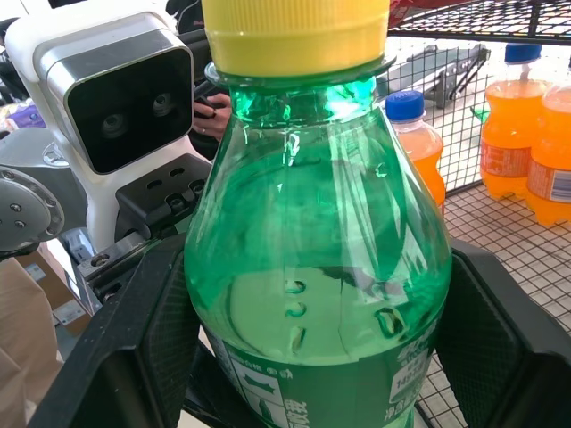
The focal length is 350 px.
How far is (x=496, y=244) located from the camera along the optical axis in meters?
0.342

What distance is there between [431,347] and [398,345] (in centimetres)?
1.3

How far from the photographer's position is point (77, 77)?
0.090 m

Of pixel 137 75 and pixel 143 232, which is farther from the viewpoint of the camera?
pixel 143 232

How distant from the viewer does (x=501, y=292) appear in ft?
0.211

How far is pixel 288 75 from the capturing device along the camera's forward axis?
0.055m

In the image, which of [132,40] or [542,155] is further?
[542,155]

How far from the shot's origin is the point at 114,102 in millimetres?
100

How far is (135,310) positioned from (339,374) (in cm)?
3.8

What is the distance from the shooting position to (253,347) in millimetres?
64

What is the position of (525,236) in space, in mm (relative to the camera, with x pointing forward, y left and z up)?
(339, -241, -25)

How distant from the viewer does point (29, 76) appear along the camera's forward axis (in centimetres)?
9.6

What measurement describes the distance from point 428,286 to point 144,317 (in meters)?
0.051

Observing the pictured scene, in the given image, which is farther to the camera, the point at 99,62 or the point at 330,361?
the point at 99,62

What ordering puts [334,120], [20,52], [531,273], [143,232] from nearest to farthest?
1. [334,120]
2. [20,52]
3. [143,232]
4. [531,273]

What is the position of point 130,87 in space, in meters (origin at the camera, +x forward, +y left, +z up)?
(0.101, 0.043, 0.036)

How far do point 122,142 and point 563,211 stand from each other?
0.397 meters

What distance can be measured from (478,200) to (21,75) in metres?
0.427

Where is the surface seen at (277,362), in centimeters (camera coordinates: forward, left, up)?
(6.3, 0.0, -2.7)

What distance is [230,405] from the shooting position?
3.24 inches

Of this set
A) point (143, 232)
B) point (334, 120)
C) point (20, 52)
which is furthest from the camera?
point (143, 232)

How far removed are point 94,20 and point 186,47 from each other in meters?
0.025

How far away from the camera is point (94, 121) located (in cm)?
9.9
